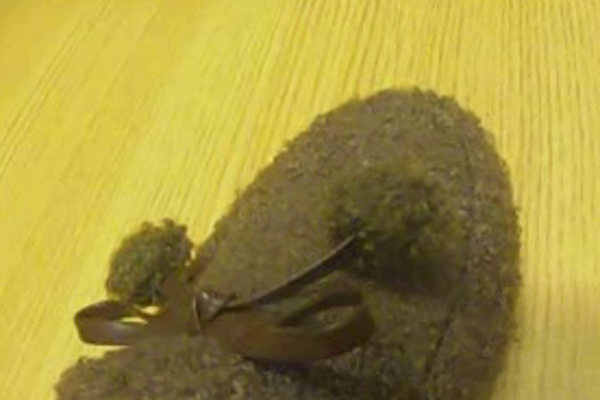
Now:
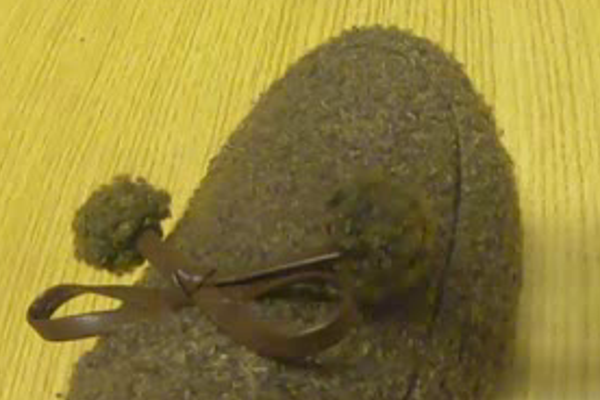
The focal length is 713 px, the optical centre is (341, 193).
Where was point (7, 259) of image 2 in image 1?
out of view
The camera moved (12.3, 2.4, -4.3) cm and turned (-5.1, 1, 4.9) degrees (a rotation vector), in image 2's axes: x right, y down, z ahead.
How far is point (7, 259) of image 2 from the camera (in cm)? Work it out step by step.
Same point in image 1: out of view, so can't triangulate
Depth by eye ≈ 23.9 cm
